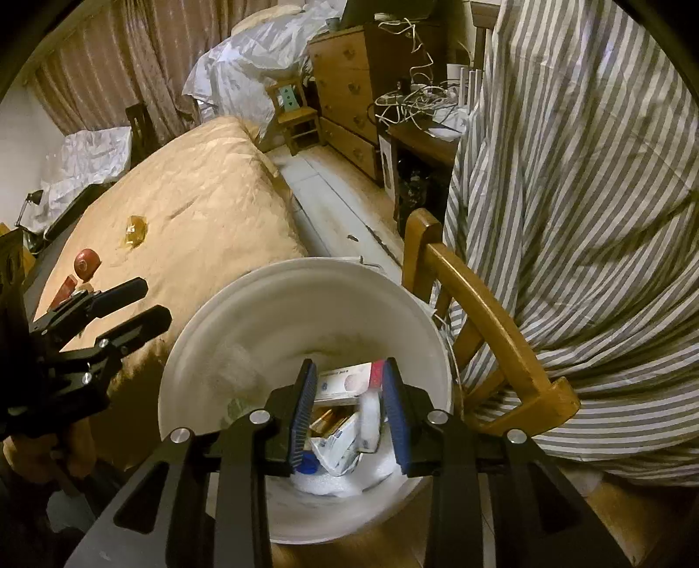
Q: Given the small chair at pixel (299, 116) and pixel (510, 424), return the one closer to the camera.
A: Pixel (510, 424).
Q: Does this frame include the crumpled amber wrapper? Answer yes or no.
A: Yes.
Q: Find the pink-and-white box. Give the pixel, then the depth in centimetres.
A: (345, 382), 33.6 centimetres
Q: Find a wooden chair and give the pixel.
A: (481, 306)
